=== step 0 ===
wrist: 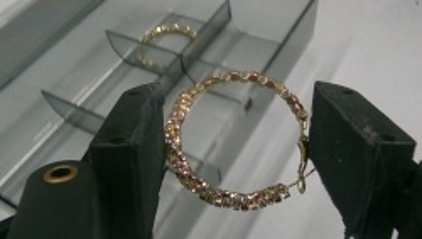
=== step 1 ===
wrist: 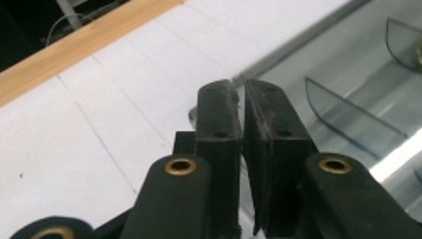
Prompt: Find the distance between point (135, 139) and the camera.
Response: 22.0 cm.

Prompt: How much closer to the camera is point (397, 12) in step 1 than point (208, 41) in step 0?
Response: 6.0 cm.

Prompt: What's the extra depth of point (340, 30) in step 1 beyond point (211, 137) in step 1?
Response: 8.9 cm.

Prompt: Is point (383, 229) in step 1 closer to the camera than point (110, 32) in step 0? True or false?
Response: True.

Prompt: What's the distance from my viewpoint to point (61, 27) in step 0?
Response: 21.7 cm.

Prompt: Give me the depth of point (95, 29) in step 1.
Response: 37.7 cm.

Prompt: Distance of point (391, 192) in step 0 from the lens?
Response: 6.9 cm.

